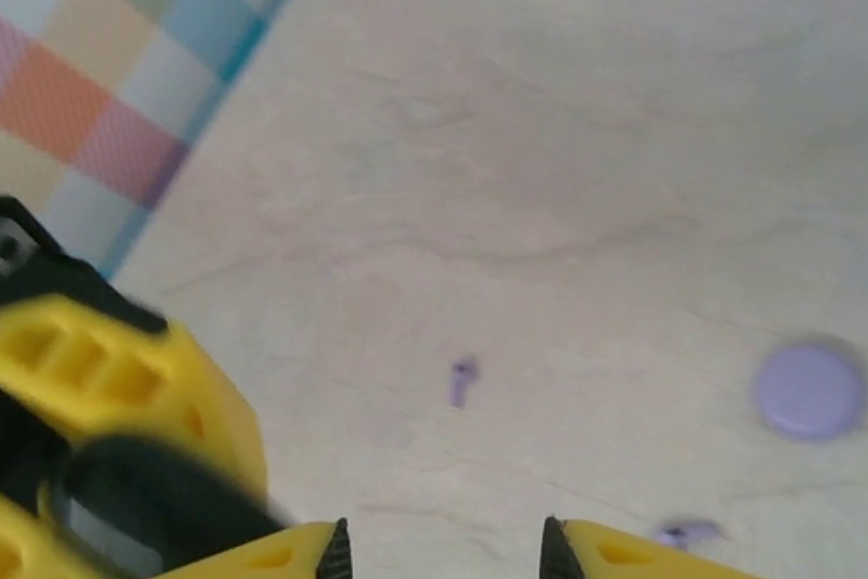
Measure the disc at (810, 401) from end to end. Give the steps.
True size ≈ 5.2 cm
Edges: (810, 340), (810, 441)
Size in the image = 441 - 340 = 101 px
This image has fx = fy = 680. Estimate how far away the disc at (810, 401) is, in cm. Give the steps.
Distance from the camera = focal length × true size / size in the image = 680 × 5.2 / 101 = 35.0 cm
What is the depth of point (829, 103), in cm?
39.5
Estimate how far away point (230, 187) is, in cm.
66.4
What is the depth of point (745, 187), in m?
0.403
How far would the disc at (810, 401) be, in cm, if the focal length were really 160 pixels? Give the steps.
Distance from the camera = focal length × true size / size in the image = 160 × 5.2 / 101 = 8.2 cm
